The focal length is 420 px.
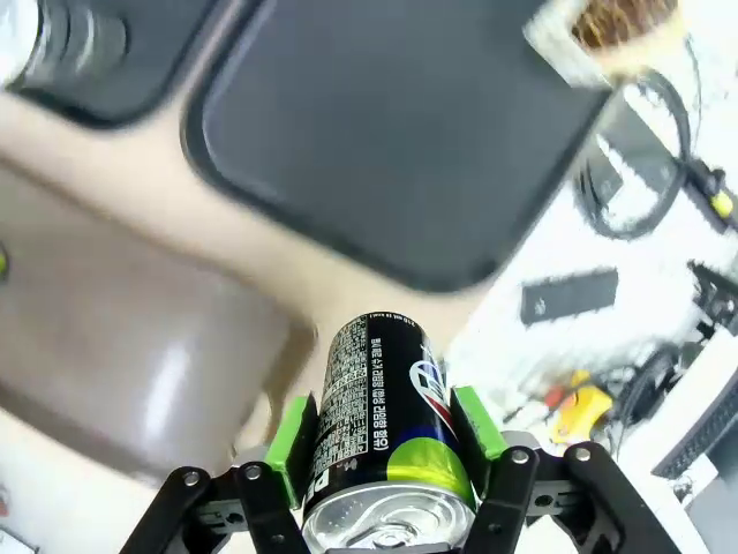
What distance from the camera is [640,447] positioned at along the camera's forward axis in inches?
24.57

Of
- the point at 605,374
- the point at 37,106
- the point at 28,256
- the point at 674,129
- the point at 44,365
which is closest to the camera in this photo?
the point at 37,106

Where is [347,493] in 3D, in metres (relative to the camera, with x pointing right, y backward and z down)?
(-0.005, -0.095, 0.052)

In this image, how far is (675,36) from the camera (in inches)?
6.58

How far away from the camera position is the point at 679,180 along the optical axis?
1.517 feet

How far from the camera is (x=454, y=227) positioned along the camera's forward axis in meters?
0.309

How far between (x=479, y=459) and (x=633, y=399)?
0.631 m

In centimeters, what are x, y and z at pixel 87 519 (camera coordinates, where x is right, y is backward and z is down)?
(-41.2, -44.0, 34.7)

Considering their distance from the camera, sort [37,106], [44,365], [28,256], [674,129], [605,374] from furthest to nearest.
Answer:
[605,374] → [674,129] → [44,365] → [28,256] → [37,106]

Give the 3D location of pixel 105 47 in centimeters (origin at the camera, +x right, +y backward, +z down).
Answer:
(-16.1, -19.1, -14.4)

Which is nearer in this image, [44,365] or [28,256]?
[28,256]

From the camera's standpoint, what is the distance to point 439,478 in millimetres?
98

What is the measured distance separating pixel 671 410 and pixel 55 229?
3.043 feet

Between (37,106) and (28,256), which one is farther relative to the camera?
(28,256)

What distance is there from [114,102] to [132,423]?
300 millimetres

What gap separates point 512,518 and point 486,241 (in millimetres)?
261

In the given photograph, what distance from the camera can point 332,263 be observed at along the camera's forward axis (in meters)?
0.312

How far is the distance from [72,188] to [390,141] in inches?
9.62

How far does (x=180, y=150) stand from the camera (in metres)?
0.262

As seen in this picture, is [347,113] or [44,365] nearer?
[347,113]

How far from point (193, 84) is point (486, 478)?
0.276 metres

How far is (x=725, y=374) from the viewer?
23.07 inches

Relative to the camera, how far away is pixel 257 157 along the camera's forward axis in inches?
10.62
